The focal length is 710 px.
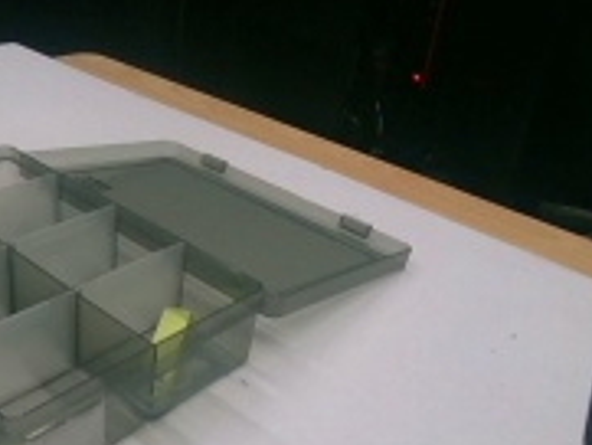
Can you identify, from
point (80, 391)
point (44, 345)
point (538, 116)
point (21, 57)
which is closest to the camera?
point (80, 391)

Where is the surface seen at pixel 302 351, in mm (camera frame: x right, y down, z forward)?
(2, 62, 339)

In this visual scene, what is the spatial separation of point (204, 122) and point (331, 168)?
11.1 cm

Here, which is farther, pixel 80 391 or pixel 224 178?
pixel 224 178

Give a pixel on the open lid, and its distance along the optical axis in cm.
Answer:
(233,220), 43.3 cm

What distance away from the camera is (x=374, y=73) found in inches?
76.99

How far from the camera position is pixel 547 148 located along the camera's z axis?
1.978 metres

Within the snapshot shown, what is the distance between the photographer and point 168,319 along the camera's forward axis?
12.67 inches

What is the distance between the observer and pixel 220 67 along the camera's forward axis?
5.762 feet

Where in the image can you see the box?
(21,312)

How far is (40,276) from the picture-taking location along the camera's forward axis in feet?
0.959

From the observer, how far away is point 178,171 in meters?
0.482

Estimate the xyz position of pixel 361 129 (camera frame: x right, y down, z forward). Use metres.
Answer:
(0.165, -0.245, 1.972)

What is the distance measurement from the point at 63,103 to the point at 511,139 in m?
1.491

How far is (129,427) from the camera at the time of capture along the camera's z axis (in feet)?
0.867

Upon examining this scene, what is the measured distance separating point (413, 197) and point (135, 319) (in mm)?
302

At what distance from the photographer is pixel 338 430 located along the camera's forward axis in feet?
0.965

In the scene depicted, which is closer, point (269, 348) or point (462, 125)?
point (269, 348)

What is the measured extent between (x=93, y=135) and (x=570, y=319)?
0.349m
